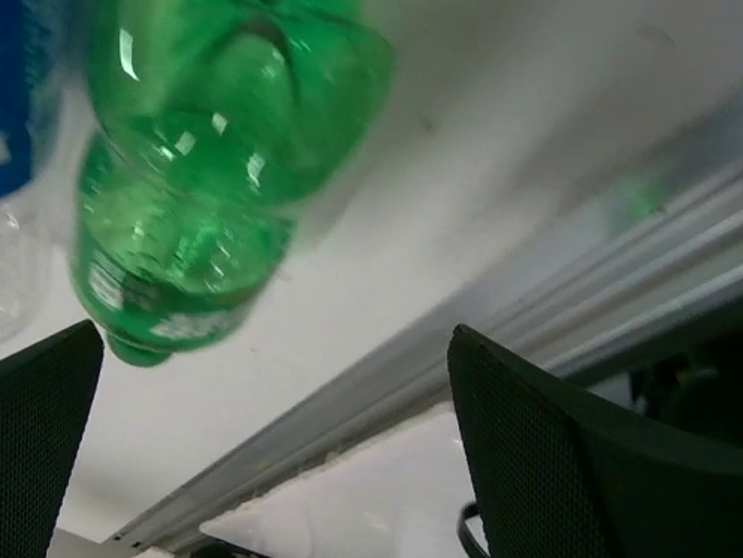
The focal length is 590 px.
Input: The green bottle at x=216, y=168: how far in front of the fingers, along the direction the hand points in centimetres? Return JSON.
Output: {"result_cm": 1.5}
Input: Compared with the jaws, is the green bottle at x=216, y=168 on the left or the right? Return JSON.
Output: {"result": "left"}
